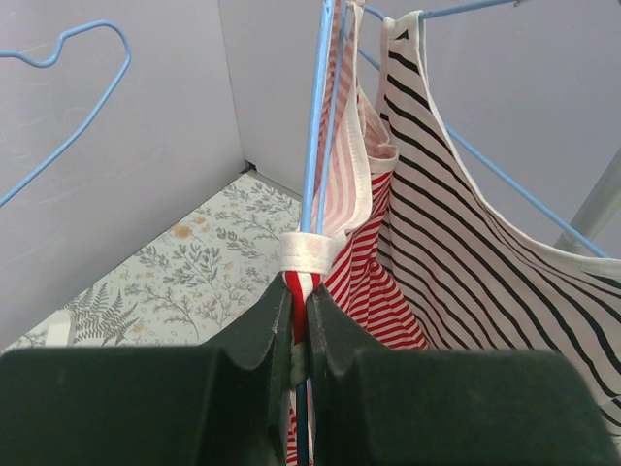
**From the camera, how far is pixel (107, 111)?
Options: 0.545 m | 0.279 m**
0.545 m

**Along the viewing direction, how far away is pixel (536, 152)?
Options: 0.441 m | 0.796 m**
0.441 m

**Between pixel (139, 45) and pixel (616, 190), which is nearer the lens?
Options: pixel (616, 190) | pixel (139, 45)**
pixel (616, 190)

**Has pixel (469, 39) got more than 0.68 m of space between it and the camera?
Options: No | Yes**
No

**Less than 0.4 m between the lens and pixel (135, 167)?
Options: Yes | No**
No

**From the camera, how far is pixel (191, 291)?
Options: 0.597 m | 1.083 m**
0.597 m

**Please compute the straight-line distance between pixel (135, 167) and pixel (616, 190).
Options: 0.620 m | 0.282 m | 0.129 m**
0.620 m

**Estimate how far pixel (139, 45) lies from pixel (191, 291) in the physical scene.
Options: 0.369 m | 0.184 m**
0.369 m

